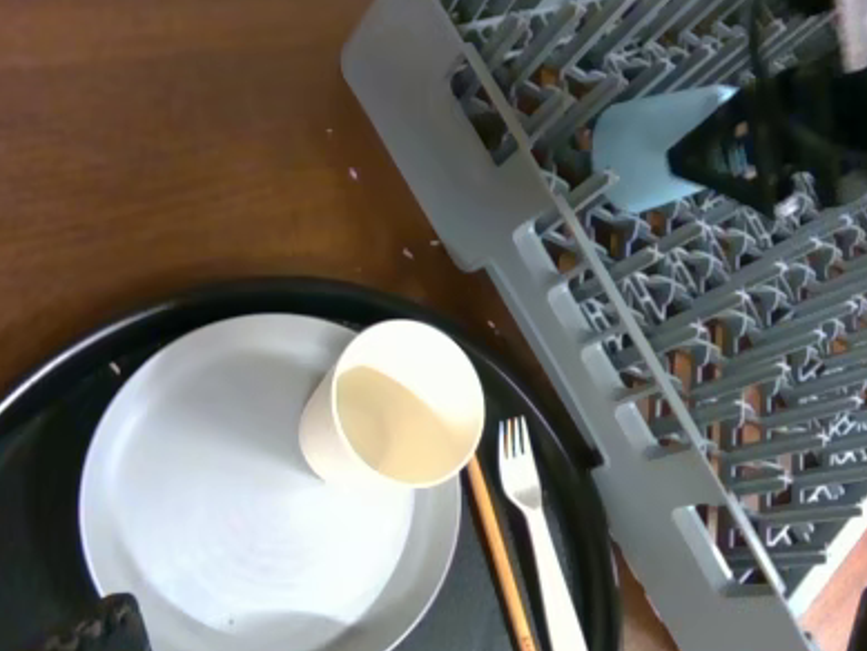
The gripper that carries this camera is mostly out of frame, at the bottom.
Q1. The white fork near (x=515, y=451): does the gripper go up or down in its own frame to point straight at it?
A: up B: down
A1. B

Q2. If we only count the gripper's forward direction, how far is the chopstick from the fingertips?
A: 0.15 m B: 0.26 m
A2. B

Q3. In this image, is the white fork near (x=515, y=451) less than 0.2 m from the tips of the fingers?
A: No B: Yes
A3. A

